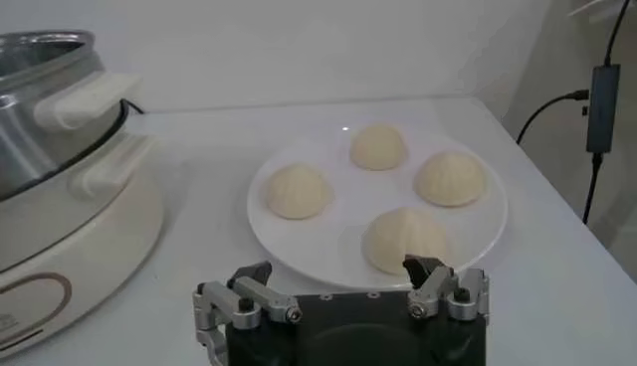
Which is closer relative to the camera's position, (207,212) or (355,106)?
(207,212)

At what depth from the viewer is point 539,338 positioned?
0.882 feet

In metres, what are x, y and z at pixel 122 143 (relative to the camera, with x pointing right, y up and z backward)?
(-0.195, 0.045, -0.319)

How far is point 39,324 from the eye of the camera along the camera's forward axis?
0.291 meters

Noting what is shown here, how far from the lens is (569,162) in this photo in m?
0.658

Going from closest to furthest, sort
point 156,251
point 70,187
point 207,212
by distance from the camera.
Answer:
point 70,187 < point 156,251 < point 207,212

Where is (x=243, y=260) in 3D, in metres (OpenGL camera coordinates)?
(-0.086, -0.078, -0.361)

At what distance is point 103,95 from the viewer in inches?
10.56

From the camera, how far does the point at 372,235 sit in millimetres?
351

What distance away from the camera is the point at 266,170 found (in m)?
0.478

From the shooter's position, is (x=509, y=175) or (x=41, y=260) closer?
(x=41, y=260)

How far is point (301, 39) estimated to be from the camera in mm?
614

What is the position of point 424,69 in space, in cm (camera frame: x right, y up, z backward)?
(20.5, 23.8, -64.7)

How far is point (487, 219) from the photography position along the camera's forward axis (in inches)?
14.41

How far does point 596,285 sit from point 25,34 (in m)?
0.656

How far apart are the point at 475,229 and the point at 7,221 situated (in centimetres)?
42.5

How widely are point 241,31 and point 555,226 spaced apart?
58.4cm

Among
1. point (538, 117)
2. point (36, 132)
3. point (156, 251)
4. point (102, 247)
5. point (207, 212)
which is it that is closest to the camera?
point (36, 132)

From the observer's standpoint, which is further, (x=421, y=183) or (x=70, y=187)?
(x=421, y=183)

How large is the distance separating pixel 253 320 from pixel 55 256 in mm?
242

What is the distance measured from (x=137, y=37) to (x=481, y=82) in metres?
0.680

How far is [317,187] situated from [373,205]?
0.263 feet

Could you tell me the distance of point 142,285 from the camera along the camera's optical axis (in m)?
0.343
